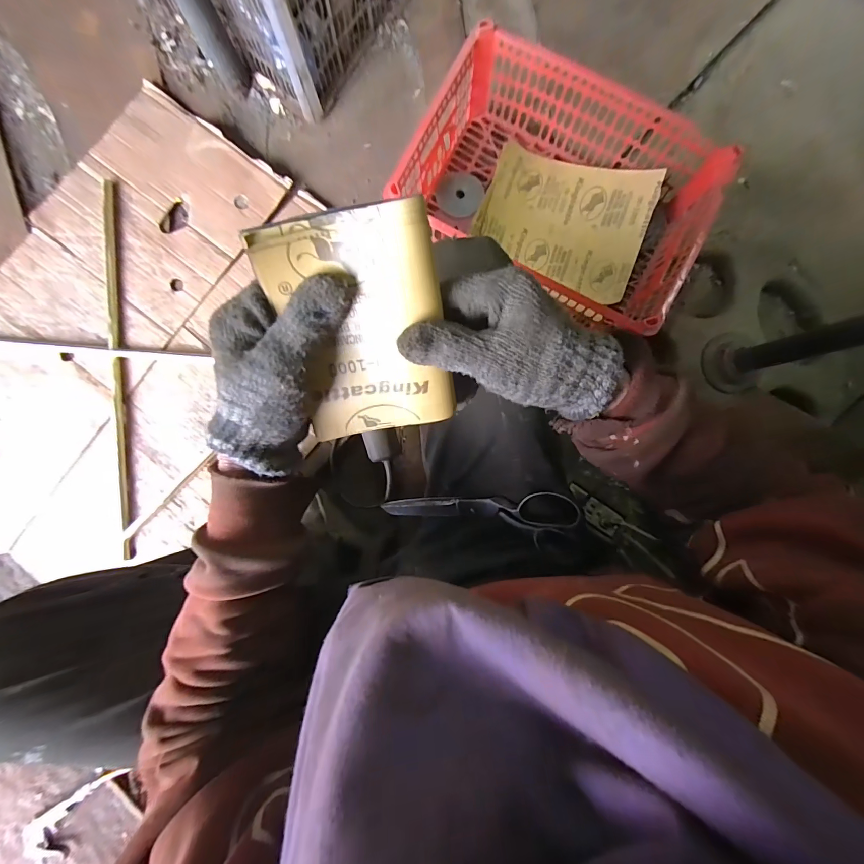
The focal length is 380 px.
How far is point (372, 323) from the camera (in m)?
0.250
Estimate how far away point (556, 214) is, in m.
0.634
